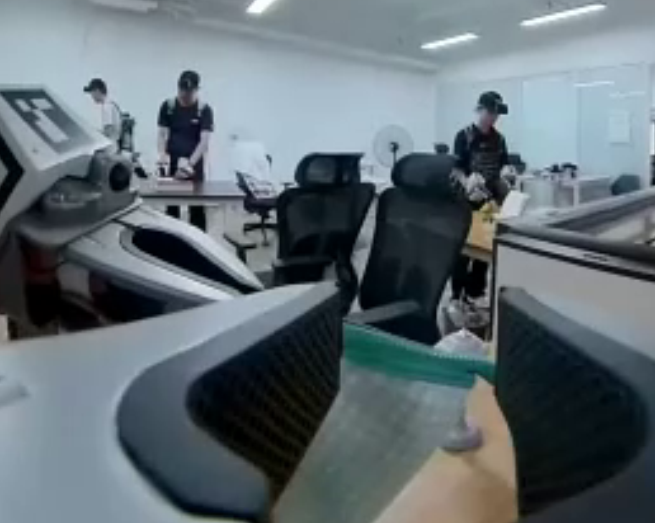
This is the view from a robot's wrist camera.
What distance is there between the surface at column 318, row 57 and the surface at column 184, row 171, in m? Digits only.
3.3
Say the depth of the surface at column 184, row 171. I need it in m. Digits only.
3.3
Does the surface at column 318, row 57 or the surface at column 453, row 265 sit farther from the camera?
surface at column 318, row 57
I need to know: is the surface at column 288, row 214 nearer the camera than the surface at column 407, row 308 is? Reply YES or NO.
NO
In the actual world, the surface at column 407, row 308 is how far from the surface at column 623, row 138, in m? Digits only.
4.7
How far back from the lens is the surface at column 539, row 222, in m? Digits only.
0.9
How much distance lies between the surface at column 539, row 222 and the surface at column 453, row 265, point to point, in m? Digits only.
0.4
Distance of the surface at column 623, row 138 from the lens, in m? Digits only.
3.9
